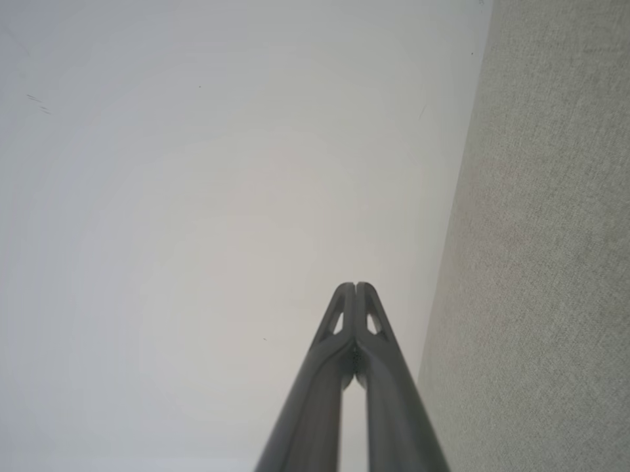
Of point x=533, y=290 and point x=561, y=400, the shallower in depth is point x=561, y=400.
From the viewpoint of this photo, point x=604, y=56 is 134 millimetres away.
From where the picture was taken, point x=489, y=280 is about 230 millimetres away.
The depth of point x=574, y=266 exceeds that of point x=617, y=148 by 21 millimetres.
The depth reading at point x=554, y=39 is 168 millimetres.
